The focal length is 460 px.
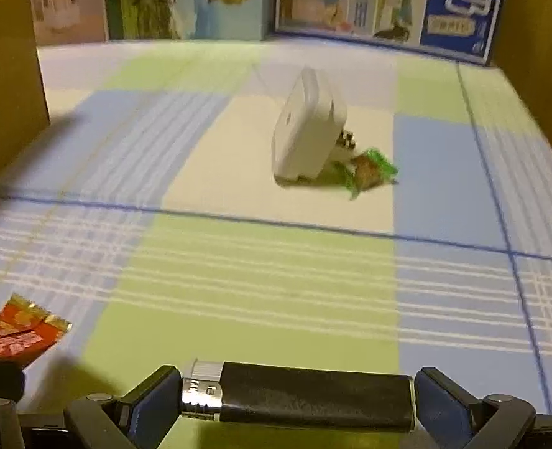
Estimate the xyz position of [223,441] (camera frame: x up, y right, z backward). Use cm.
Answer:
(-8.7, -2.2, -17.4)

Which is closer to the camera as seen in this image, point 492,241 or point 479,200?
point 492,241

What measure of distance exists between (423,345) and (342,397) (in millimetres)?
96

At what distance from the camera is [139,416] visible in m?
0.102

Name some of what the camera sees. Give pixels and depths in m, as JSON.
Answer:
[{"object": "checked desk", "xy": [275, 281], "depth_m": 0.246}]

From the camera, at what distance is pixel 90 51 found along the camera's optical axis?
1.769 feet

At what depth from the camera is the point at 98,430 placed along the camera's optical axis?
0.079m

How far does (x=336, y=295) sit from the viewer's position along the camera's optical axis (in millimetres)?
239

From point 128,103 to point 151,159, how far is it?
111 mm

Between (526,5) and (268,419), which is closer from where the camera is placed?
(268,419)

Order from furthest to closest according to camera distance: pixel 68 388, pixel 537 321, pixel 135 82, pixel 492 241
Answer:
pixel 135 82 > pixel 492 241 > pixel 537 321 > pixel 68 388

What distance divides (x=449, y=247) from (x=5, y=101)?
13.52 inches

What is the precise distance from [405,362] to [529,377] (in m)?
0.066

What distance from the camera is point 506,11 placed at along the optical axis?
0.569 m

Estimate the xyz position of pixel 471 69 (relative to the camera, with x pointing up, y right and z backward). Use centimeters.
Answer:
(20.0, 24.2, -52.6)

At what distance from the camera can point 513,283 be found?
0.811ft

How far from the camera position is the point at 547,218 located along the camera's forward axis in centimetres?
29.7

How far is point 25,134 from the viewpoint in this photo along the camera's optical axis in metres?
0.354
